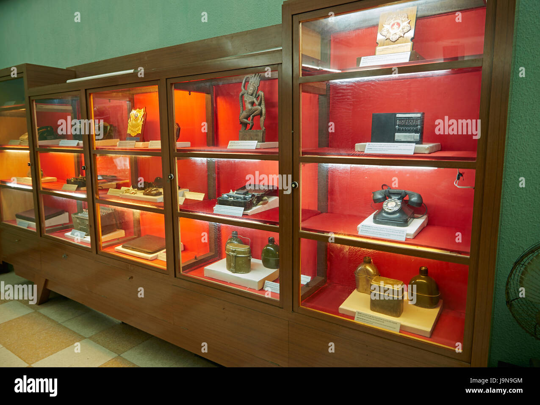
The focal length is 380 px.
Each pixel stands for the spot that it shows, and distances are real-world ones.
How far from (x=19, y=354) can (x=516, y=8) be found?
3887mm

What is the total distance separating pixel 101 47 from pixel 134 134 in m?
1.39

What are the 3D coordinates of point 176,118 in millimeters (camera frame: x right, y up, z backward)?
(-621, 557, -2513)

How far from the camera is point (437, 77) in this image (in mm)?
1856

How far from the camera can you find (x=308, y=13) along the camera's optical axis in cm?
181

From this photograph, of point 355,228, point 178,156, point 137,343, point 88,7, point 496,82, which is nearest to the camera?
point 496,82

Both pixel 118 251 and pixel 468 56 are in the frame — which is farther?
pixel 118 251

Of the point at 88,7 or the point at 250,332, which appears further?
the point at 88,7

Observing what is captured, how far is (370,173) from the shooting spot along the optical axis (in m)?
2.05

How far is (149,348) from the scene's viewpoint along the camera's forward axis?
2.93 meters

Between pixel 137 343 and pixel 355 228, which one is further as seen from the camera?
pixel 137 343

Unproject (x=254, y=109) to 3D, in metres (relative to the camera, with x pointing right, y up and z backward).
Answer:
(-0.10, 0.56, -2.30)

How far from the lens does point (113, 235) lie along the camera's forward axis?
3.23 metres

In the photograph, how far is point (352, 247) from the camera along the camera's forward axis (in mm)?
2127

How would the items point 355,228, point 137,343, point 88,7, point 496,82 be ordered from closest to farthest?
point 496,82
point 355,228
point 137,343
point 88,7

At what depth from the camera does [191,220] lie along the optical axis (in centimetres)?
265

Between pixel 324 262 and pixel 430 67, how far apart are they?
3.88 feet

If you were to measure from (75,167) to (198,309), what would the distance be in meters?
1.98

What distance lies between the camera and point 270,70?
201 centimetres

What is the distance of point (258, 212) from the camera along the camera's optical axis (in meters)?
2.28

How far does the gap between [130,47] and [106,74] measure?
47cm

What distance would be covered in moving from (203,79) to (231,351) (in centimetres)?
170

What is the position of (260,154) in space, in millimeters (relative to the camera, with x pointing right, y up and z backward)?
(-55, 272, -2140)
